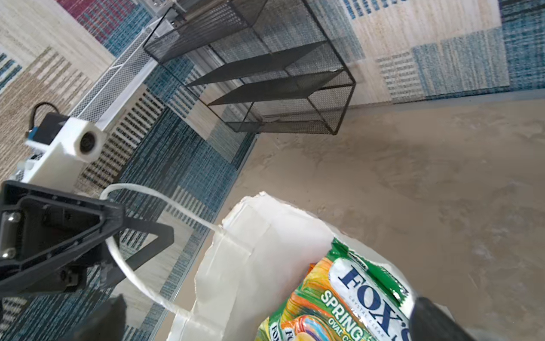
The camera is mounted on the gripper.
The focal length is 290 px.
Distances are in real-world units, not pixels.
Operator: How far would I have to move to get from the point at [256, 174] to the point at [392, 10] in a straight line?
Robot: Roughly 18.1 inches
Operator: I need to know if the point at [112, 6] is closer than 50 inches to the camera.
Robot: Yes
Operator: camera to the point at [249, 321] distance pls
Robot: Roughly 12.7 inches
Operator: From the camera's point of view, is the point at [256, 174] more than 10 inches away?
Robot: Yes
